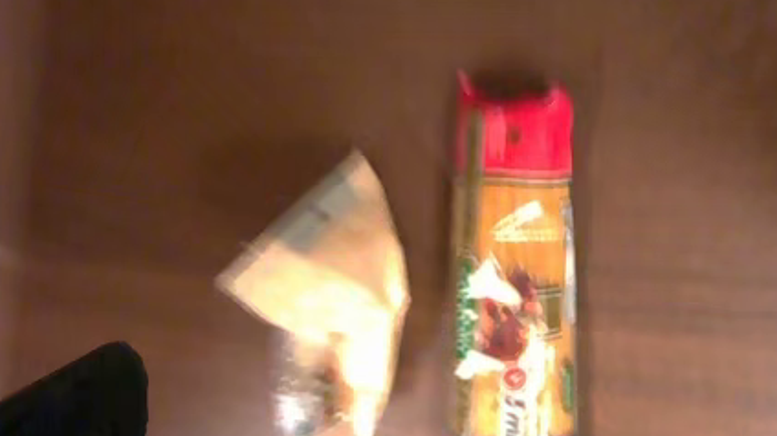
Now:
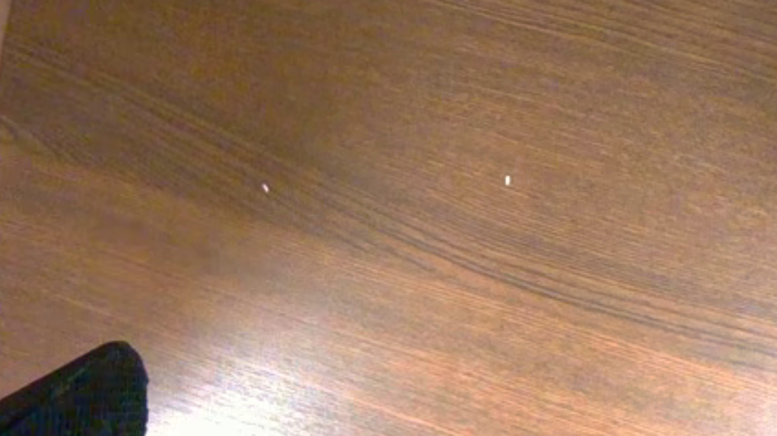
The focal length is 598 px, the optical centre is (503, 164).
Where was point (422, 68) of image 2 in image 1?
[362, 112]
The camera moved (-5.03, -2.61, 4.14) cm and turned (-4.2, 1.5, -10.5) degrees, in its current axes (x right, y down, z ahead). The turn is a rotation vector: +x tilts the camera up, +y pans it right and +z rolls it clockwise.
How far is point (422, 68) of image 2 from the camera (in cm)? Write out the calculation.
Match in image 1: (362, 112)
Lens distortion: small
Corrected for the turn = (362, 112) rotated by (4.2, -1.5, 10.5) degrees = (360, 40)
Disparity in x = 360 - 422 = -62 px
Pixels from centre = 360 - 503 = -143 px
Depth = (focal length * move right - pixels from centre * move ahead) / disparity = (598 * (-5.03) - (-143) * 4.14) / (-62) = (-3007.94 - (-592.02)) / (-62) = -2415.92 / (-62) = 39.0 cm
